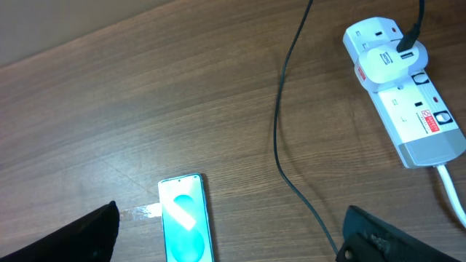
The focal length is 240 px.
Report fingertip-to-phone at (185, 215) range. Report lengths in cm. Number only.
26.4

